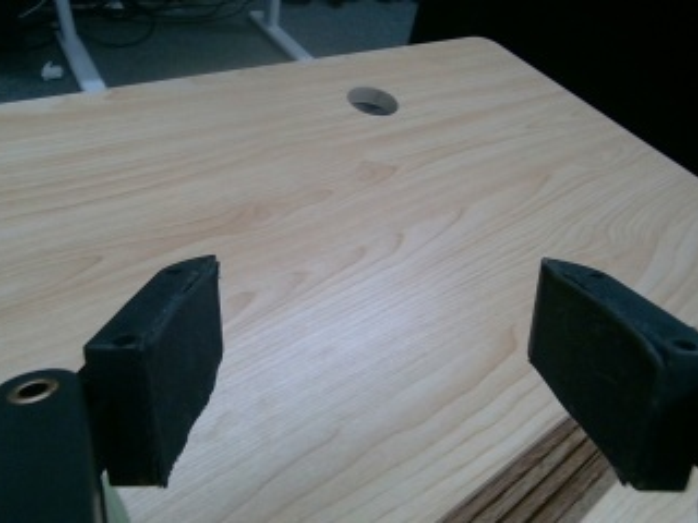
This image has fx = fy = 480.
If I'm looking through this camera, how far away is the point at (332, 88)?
roughly 45.2 centimetres
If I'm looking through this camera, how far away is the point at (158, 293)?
roughly 8.1 centimetres
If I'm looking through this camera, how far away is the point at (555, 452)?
roughly 25.0 centimetres
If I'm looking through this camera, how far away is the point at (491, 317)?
roughly 30.5 centimetres
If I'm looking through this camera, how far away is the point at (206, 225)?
roughly 30.5 centimetres
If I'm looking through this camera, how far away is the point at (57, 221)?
roughly 28.1 centimetres
